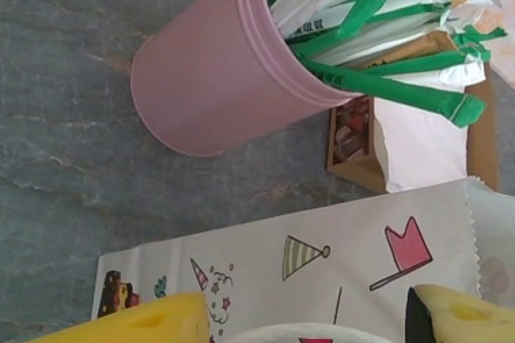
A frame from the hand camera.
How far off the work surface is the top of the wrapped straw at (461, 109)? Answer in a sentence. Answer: Measured up from the work surface, the highest point of the wrapped straw at (461, 109) is at 9.5 inches.
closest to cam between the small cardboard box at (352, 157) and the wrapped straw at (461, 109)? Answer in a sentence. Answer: In the comparison between the small cardboard box at (352, 157) and the wrapped straw at (461, 109), the closer to the camera is the wrapped straw.
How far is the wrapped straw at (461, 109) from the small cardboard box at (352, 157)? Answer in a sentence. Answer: Measured in 3D, the distance from the wrapped straw at (461, 109) to the small cardboard box at (352, 157) is 10.3 inches.
